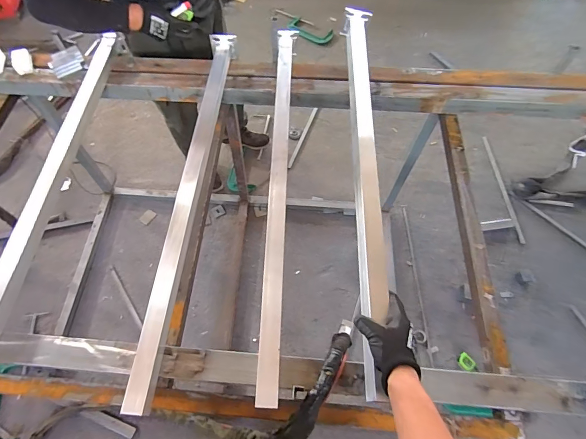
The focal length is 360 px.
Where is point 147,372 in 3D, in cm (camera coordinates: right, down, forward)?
(-27.3, 28.6, 65.4)

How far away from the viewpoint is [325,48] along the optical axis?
2400 millimetres

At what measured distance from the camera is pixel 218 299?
5.237 ft

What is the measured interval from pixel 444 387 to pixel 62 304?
151.2cm

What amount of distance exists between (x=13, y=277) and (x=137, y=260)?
96.2cm

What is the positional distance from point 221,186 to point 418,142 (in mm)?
983

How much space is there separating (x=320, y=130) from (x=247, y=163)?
0.471m

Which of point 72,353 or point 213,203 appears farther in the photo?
point 213,203

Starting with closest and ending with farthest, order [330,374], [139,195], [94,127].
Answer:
[330,374], [139,195], [94,127]

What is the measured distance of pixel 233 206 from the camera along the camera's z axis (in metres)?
1.789

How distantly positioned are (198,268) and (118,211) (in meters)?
0.536

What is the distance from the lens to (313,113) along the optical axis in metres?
2.098

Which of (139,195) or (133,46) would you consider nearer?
(133,46)

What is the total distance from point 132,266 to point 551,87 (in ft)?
5.629

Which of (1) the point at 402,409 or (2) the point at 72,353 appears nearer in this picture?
(1) the point at 402,409

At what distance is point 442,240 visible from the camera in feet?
5.876

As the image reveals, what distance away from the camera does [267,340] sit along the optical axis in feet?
2.244

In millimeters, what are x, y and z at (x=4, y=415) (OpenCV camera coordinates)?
(-1105, 751, 1317)

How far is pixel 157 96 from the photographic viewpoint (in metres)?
1.103

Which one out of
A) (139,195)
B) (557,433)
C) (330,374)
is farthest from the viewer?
(139,195)

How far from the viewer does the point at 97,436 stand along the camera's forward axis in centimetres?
132.4

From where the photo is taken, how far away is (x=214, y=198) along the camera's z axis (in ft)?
5.876

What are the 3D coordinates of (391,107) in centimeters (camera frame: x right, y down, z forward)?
(29.7, -34.2, 110.3)
